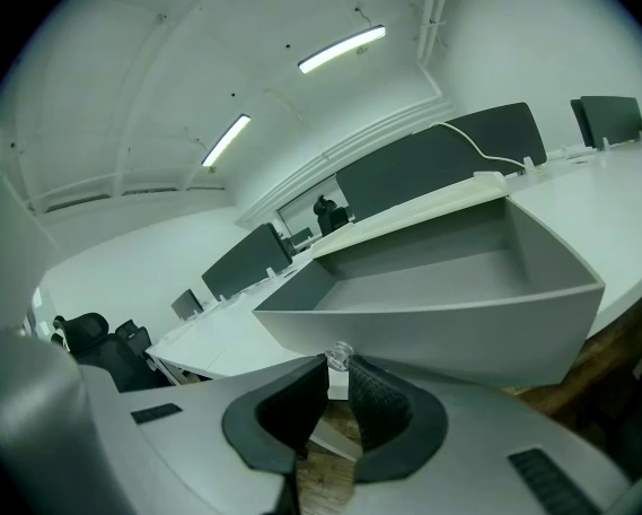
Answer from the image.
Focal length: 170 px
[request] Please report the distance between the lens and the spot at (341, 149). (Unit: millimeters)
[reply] Approximately 2953 mm.
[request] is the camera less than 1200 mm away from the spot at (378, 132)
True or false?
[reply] False.
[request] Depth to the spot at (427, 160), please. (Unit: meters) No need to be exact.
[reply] Approximately 0.46 m.
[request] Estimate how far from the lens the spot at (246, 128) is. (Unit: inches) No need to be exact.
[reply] Approximately 112 in.
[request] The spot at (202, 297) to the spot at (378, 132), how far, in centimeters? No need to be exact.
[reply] Approximately 447 cm.
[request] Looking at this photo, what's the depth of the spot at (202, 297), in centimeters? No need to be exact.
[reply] Approximately 289 cm.
